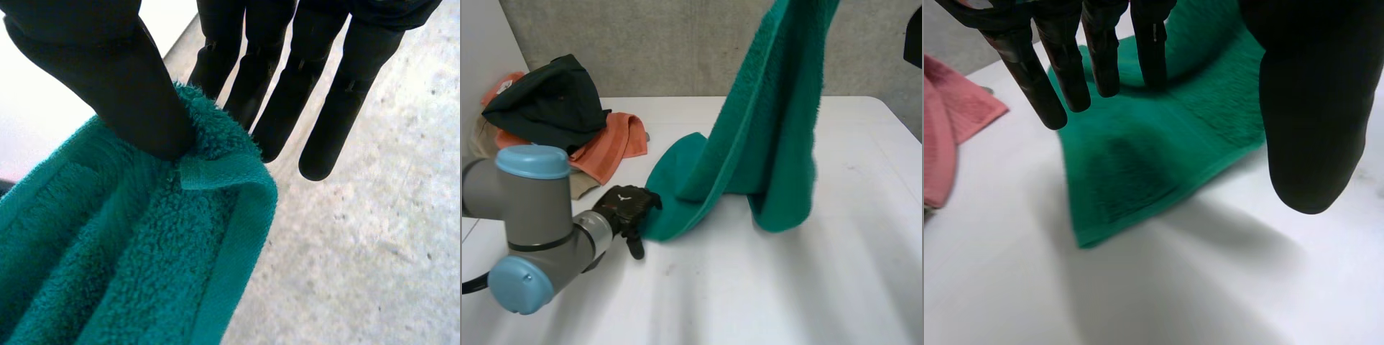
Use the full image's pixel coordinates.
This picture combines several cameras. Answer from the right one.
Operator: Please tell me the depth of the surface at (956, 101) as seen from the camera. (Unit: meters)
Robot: Somewhere near 0.327 m.
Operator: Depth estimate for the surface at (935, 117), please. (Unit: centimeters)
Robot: The camera is 30.1 cm from the surface at (935, 117).
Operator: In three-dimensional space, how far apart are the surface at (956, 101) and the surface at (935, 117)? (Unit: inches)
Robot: That's roughly 1.4 in.
